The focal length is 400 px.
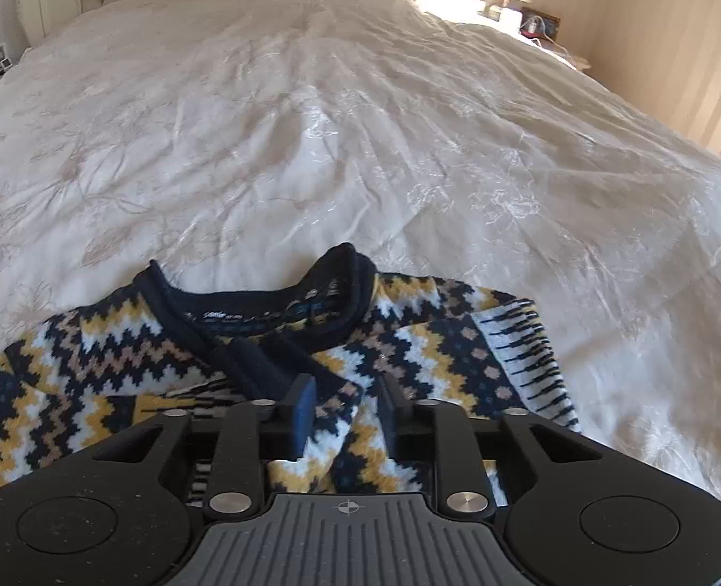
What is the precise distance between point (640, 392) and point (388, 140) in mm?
422

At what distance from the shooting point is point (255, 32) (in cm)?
84.5

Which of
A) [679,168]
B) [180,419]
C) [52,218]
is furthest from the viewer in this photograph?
[679,168]

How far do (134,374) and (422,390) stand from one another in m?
0.21

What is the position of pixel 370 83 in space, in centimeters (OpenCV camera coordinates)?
(2.1, -38.7, 67.0)

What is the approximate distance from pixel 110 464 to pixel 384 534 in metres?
0.06

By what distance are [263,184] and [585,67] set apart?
1.77 metres

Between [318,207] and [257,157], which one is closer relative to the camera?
[318,207]

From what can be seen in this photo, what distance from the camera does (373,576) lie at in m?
0.05

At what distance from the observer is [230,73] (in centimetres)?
64.3

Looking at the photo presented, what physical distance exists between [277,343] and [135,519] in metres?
0.24

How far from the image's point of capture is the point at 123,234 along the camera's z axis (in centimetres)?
34.0

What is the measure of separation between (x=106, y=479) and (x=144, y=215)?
0.37 meters

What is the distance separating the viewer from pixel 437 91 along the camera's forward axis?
662 mm

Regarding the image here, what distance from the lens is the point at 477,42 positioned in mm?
999

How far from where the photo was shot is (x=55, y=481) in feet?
0.18

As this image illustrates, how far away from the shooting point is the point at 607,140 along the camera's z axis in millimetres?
529

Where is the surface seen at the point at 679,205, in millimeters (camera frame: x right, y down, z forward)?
(392, -107, 367)

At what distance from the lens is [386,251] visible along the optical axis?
0.37 meters

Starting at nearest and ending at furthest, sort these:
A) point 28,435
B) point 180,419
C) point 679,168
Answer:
1. point 180,419
2. point 28,435
3. point 679,168

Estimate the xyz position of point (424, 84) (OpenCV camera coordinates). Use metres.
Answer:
(0.124, -0.396, 0.683)

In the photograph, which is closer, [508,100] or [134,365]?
[134,365]

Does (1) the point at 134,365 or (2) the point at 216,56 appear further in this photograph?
(2) the point at 216,56
